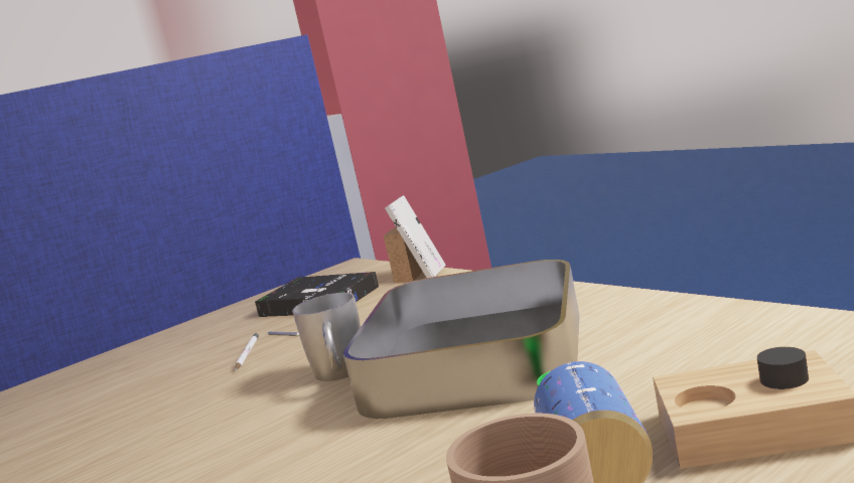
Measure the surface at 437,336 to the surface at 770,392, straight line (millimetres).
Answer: 473 millimeters
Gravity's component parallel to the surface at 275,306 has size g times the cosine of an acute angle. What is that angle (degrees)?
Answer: 0°
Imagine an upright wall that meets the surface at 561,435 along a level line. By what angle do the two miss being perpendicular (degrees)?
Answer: 90°
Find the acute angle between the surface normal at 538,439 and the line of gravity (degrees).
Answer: 90°
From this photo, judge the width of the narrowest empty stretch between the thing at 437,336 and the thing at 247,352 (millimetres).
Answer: 204 millimeters
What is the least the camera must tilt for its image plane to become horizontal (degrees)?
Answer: 78°
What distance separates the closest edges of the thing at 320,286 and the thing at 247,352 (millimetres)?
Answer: 89 millimeters
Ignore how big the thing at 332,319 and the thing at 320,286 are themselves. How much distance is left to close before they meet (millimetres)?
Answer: 212 millimeters
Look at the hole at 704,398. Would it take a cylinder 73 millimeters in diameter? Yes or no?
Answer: no
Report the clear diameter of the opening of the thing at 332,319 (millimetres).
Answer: 69 millimeters
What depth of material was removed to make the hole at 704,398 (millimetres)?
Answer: 12 millimeters
